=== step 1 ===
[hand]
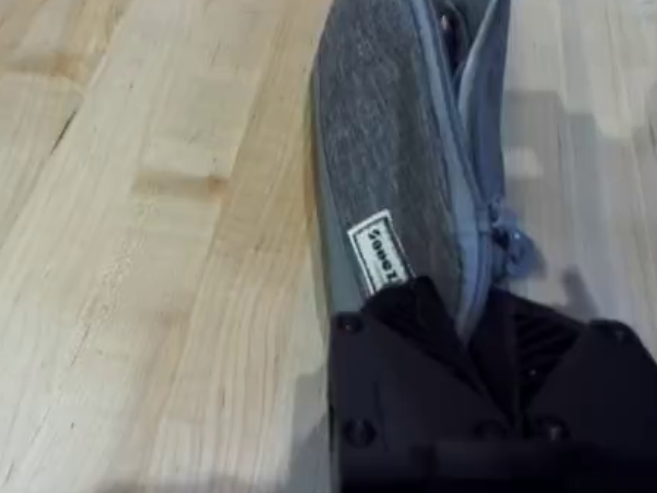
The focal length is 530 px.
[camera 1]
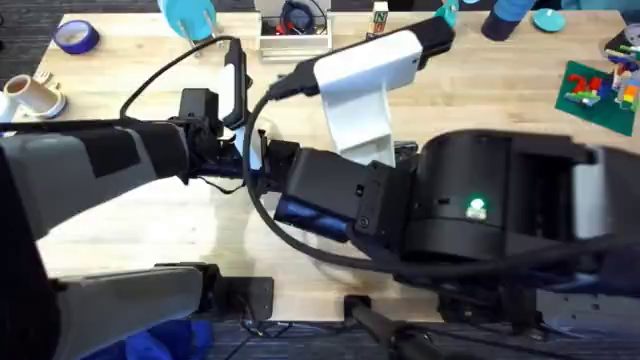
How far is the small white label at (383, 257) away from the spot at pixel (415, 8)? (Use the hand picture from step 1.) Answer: Approx. 0.095 metres.
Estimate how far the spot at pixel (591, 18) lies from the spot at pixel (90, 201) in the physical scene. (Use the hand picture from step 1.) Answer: Approx. 0.359 metres.
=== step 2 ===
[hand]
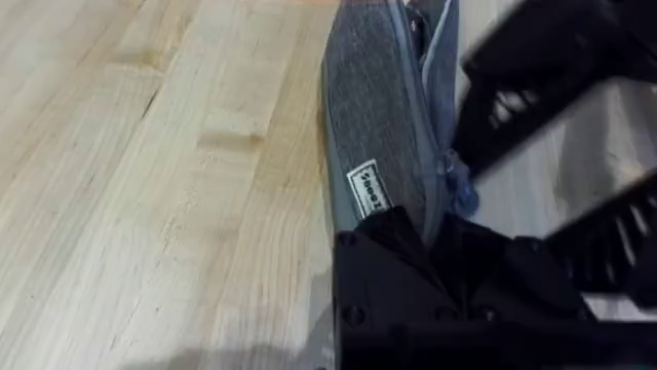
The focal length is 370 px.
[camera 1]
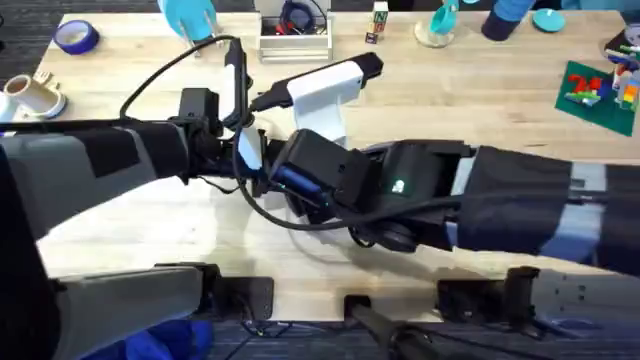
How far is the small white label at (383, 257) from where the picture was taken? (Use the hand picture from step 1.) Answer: Approx. 0.219 metres.
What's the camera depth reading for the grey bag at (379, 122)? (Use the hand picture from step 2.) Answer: Approx. 0.216 metres.
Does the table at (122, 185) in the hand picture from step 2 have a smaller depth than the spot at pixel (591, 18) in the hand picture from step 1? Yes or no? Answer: Yes.
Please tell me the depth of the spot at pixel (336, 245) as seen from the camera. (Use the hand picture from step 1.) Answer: Approx. 0.243 metres.
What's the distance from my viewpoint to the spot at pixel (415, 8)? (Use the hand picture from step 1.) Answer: Approx. 0.198 metres.
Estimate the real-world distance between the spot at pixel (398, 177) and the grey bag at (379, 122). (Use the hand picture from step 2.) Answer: Approx. 0.035 metres.
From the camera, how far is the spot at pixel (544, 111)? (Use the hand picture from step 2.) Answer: Approx. 0.156 metres.
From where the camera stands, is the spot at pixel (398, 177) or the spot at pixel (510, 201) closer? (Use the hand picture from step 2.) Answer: The spot at pixel (398, 177).
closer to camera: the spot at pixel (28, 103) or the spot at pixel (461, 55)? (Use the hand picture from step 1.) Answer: The spot at pixel (461, 55).
